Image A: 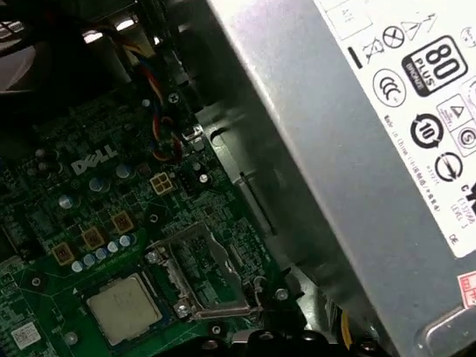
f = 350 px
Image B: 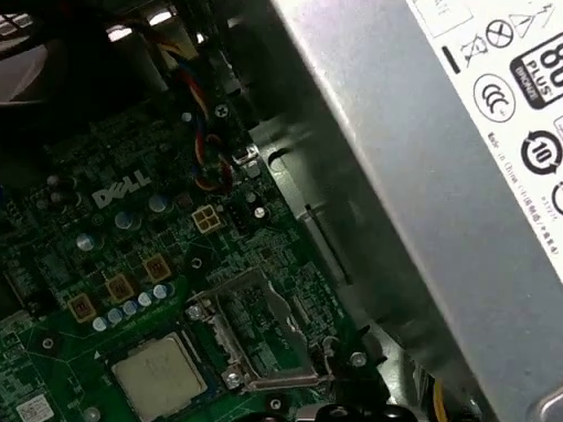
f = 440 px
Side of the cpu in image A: left.
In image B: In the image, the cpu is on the left.
